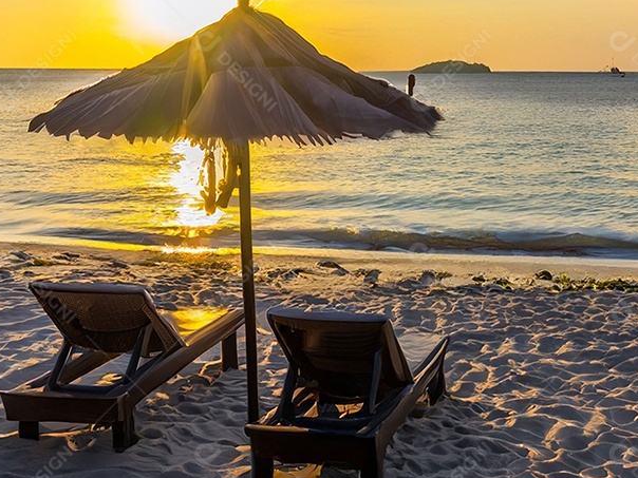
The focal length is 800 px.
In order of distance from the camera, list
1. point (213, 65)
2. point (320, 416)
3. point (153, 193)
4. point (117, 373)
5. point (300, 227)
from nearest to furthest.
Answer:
point (213, 65)
point (320, 416)
point (117, 373)
point (300, 227)
point (153, 193)

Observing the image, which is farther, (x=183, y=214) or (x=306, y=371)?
(x=183, y=214)

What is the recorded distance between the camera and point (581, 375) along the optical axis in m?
6.77

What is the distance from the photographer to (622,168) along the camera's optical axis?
2878cm

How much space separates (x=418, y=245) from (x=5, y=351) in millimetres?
9407

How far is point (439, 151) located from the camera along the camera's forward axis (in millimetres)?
35102

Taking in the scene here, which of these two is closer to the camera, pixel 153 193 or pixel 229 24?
pixel 229 24

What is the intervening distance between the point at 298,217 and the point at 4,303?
996 centimetres

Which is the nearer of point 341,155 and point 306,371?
point 306,371

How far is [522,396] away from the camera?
6.31 metres

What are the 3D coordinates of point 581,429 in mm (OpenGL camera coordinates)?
(1827, -1323, -5652)

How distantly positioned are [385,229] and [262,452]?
12.6 m

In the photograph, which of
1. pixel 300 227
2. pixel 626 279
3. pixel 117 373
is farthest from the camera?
pixel 300 227

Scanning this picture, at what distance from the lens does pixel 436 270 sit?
12090 millimetres

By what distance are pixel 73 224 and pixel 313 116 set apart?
13928mm

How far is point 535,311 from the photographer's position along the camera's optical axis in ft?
28.5

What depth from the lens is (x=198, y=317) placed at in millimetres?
6739

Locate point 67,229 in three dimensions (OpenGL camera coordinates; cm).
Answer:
(-524, 22, -1690)

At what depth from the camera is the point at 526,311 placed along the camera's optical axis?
8.68 meters

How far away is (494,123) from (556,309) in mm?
46658

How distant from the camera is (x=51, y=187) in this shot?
928 inches

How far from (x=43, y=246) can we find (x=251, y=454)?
10.6 meters

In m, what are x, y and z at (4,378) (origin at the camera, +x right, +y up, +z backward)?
(-2.54, -1.12, -6.68)
